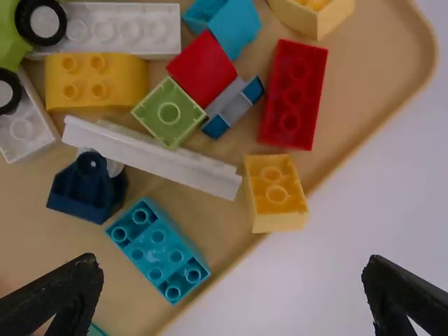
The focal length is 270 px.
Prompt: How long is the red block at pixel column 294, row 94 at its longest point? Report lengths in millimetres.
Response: 66 millimetres.

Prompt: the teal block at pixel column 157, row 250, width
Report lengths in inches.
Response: Somewhere near 1.3 inches.

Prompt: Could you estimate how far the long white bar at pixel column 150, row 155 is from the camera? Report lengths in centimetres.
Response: The depth is 14.3 centimetres.

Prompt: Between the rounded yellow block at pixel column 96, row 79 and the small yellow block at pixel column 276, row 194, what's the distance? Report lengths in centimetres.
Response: approx 12.7 centimetres

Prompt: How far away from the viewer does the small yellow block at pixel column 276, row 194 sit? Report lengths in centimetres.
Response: It's 16.4 centimetres away.

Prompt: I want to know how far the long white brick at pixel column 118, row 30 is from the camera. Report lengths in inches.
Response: Its depth is about 6.6 inches.

